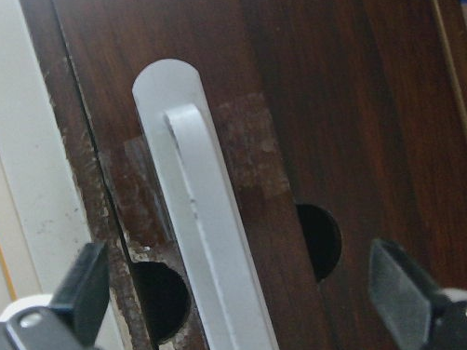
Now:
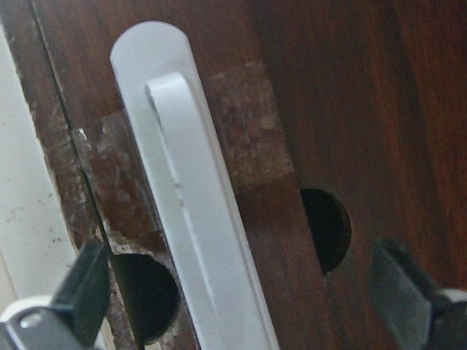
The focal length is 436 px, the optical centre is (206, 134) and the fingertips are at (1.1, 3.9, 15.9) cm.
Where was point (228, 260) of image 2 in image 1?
[235, 266]
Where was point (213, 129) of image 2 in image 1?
[220, 152]
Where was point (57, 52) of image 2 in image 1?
[86, 85]
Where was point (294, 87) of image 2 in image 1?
[290, 114]
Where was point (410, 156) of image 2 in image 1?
[393, 176]
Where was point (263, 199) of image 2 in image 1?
[263, 213]
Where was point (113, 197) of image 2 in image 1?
[132, 212]
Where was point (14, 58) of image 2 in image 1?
[48, 89]
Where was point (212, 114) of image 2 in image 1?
[219, 138]
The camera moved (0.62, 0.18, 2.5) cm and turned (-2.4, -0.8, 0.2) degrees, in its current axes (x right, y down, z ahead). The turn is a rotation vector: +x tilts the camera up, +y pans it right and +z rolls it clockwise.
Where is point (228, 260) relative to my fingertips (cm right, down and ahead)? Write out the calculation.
In image 1: (235, 266)
Lens distortion: small
Corrected for the turn = (235, 266) rotated by (2.4, 0.8, -0.2) degrees = (241, 246)
Disparity in y = 246 − 260 = -14 px
Pixels from centre = 246 − 134 = 112 px
Depth = (focal length × move down − pixels from centre × move ahead) ÷ disparity = (436 × 0.18 − 112 × 2.5) ÷ (-14) = (78.48 − 280) ÷ (-14) = -201.52 ÷ (-14) = 14.4 cm
Right of the camera = (x − centre x) × depth ÷ focal length = (228 − 206) × 14.4 ÷ 436 = 0.7 cm
Down from the camera = (y − centre y) × depth ÷ focal length = (260 − 134) × 14.4 ÷ 436 = 4.2 cm
Offset = (right, down, depth) − fingertips = (0.7, 4.2, 14.4) − (1.1, 3.9, 15.9) = (-0.4, 0.3, -1.5) cm
Would closing now pinch that exact spot? yes
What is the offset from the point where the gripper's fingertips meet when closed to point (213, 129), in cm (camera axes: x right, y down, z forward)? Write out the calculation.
In image 1: (220, 152)
Lens distortion: small
Corrected for the turn = (220, 152) rotated by (2.4, 0.8, -0.2) degrees = (226, 134)
Disparity in x = 226 − 213 = 13 px
Pixels from centre = 226 − 206 = 20 px
Depth = (focal length × move right − pixels from centre × move ahead) ÷ disparity = (436 × 0.62 − 20 × 2.5) ÷ 13 = (270.32 − 50) ÷ 13 = 220.32 ÷ 13 = 16.9 cm
Right of the camera = (x − centre x) × depth ÷ focal length = (213 − 206) × 16.9 ÷ 436 = 0.3 cm
Down from the camera = (y − centre y) × depth ÷ focal length = (129 − 134) × 16.9 ÷ 436 = -0.2 cm
Offset = (right, down, depth) − fingertips = (0.3, -0.2, 16.9) − (1.1, 3.9, 15.9) = (-0.8, -4.1, 1.0) cm
Would closing now pinch that exact spot? no
